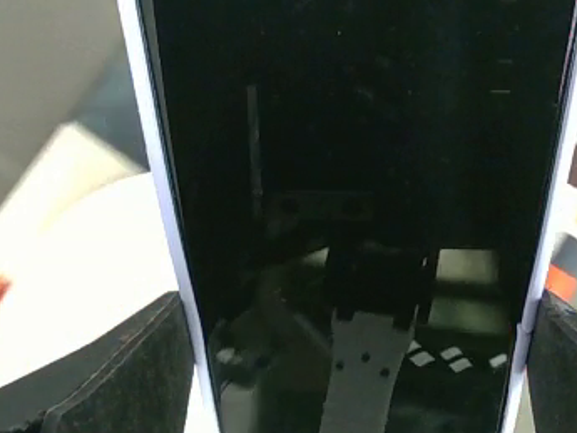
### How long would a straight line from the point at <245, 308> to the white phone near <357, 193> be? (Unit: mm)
From the point at <245, 308> to the white phone near <357, 193> it is 37 mm.

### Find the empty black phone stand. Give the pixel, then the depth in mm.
I can't see the empty black phone stand here.

